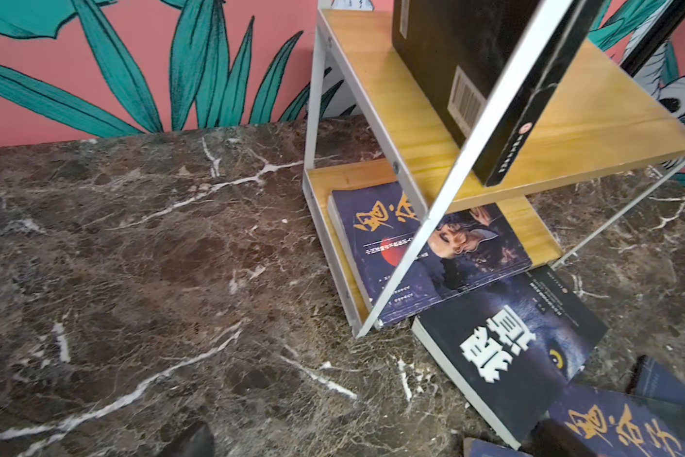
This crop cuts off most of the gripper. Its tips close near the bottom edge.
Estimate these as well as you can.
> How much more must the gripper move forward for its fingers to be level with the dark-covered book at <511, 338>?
22.8 cm
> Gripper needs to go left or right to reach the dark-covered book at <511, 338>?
right
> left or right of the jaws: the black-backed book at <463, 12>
right
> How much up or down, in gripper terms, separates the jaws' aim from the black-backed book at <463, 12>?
up by 11.5 cm
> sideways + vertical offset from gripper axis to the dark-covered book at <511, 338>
right by 16.5 cm / down by 16.3 cm
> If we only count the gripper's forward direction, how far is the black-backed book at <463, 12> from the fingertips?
13.9 cm
